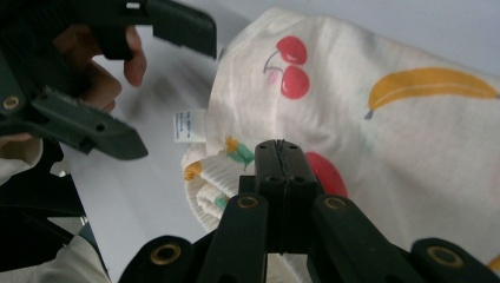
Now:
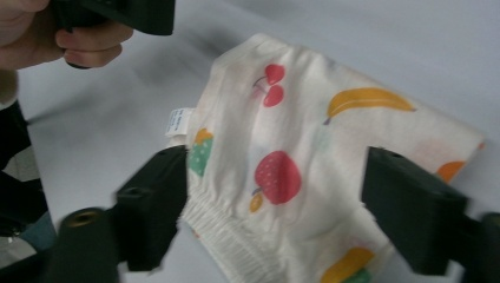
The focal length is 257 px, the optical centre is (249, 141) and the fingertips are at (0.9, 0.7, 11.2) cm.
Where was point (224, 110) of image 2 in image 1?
[240, 110]
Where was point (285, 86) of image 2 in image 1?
[310, 72]
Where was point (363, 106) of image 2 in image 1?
[420, 95]
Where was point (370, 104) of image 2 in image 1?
[431, 91]
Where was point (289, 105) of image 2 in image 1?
[318, 96]
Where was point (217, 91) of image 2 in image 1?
[228, 86]
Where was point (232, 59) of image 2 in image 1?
[240, 44]
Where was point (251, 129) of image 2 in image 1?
[275, 129]
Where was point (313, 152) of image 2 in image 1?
[357, 157]
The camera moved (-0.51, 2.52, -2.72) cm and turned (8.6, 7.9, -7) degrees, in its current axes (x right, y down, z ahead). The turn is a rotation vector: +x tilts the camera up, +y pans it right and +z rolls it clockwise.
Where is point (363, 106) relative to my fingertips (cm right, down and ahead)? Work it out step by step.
In image 1: (420, 95)
Lens distortion: small
Corrected for the turn = (420, 95) rotated by (-8.6, -7.9, 7) degrees = (373, 153)
Shift in y = 153 - 106 = 47 px
Pixels from centre = 153 - 141 = 12 px
Depth = (focal length × move down - pixels from centre × move ahead) / shift = (257 × 2.52 - 12 × (-2.72)) / 47 = (647.64 - (-32.64)) / 47 = 680.28 / 47 = 14.5 cm
Right of the camera = (x - centre x) × depth / focal length = (363 - 249) × 14.5 / 257 = 6.4 cm
Down from the camera = (y - centre y) × depth / focal length = (106 - 141) × 14.5 / 257 = -2.0 cm
From the fingertips = (right, down, depth) - fingertips = (6.4, -2.0, 14.5) - (0.9, 0.7, 11.2) = (5.5, -2.7, 3.3) cm
Between the fingers? no
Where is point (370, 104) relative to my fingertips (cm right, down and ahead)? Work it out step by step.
In image 1: (431, 91)
Lens distortion: small
Corrected for the turn = (431, 91) rotated by (-8.6, -7.9, 7) degrees = (383, 151)
Shift in y = 151 - 104 = 47 px
Pixels from centre = 151 - 141 = 10 px
Depth = (focal length × move down - pixels from centre × move ahead) / shift = (257 × 2.52 - 10 × (-2.72)) / 47 = (647.64 - (-27.2)) / 47 = 674.84 / 47 = 14.4 cm
Right of the camera = (x - centre x) × depth / focal length = (370 - 249) × 14.4 / 257 = 6.8 cm
Down from the camera = (y - centre y) × depth / focal length = (104 - 141) × 14.4 / 257 = -2.1 cm
From the fingertips = (right, down, depth) - fingertips = (6.8, -2.1, 14.4) - (0.9, 0.7, 11.2) = (5.9, -2.8, 3.2) cm
Between the fingers? no
